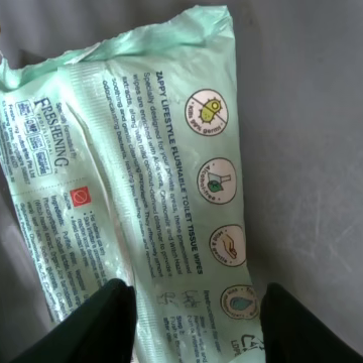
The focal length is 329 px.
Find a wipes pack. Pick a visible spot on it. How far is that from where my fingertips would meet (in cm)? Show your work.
Where the fingertips would meet: pixel (192, 298), depth: about 9.5 cm
Wipes pack: pixel (135, 172), depth: about 9.8 cm
Ahead = object depth - fingertip depth = 9.8 - 9.5 = 0.3 cm
Right of the fingertips: about -1.7 cm
Down from the fingertips: about -3.6 cm
Distance = sqrt(ahead^2 + right^2 + down^2) = sqrt(0.3^2 + (-1.7)^2 + (-3.6)^2) = 4.0 cm
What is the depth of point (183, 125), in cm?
9.5
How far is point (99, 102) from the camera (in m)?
0.094
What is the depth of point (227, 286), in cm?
10.3
